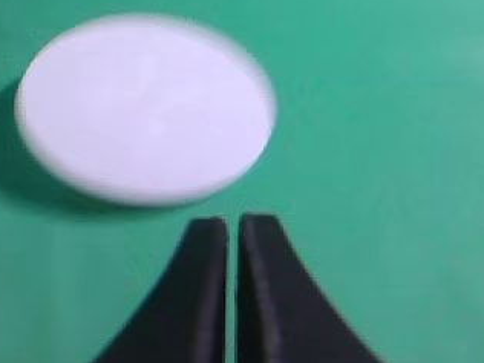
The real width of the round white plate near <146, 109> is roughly 11.7 cm.
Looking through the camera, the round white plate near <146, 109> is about 34.4 cm away.
